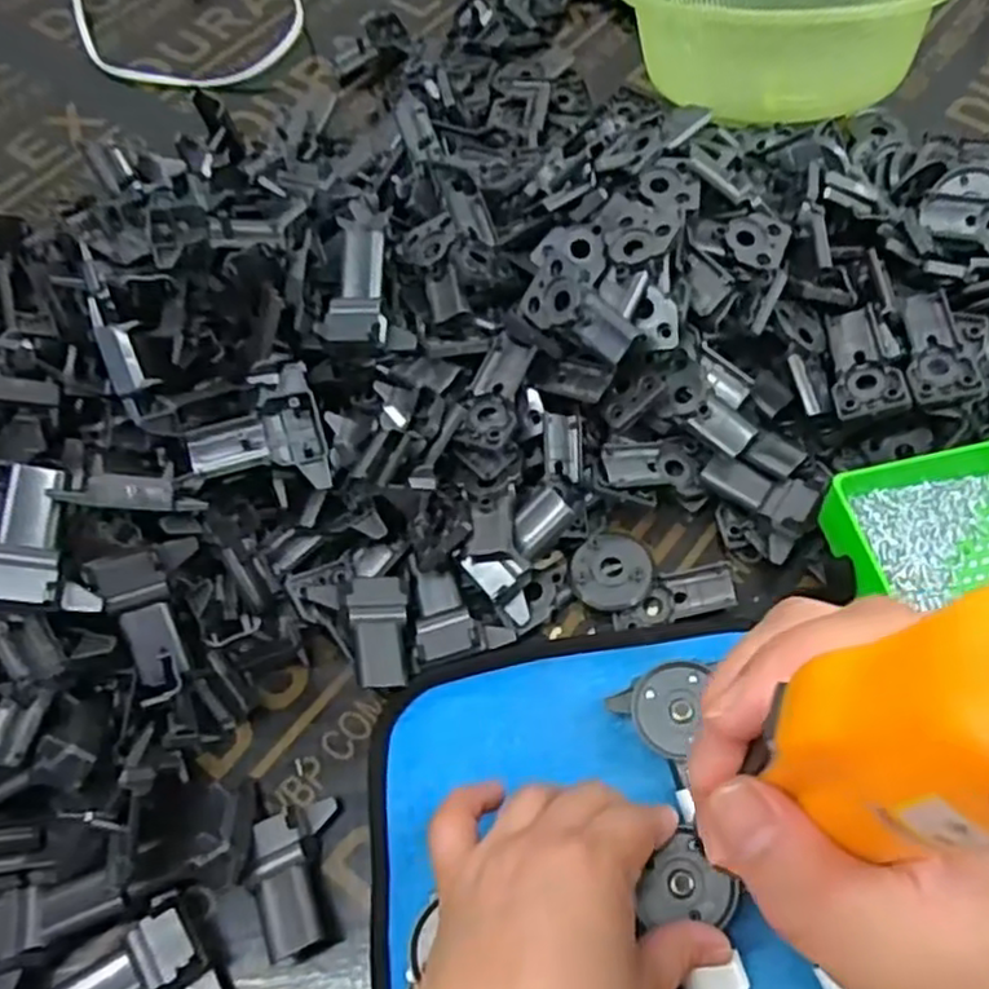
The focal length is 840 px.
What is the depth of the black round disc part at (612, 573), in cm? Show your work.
Endpoints: (569, 573), (655, 573)
Physical size: about 4.2 cm
Size in pixels = 655 - 569 = 86 px
Distance = focal length * physical size / size in pixels = 840 * 4.2 / 86 = 41.0 cm
